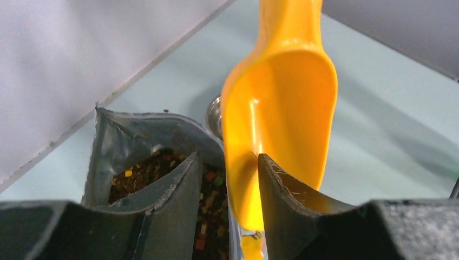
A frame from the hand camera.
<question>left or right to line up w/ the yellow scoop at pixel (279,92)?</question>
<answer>Right</answer>
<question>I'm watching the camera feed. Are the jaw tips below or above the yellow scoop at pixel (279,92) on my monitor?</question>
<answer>Below</answer>
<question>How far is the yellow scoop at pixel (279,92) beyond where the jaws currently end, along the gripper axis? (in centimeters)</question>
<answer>1.6 centimeters</answer>
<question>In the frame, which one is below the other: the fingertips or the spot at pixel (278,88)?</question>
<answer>The fingertips</answer>
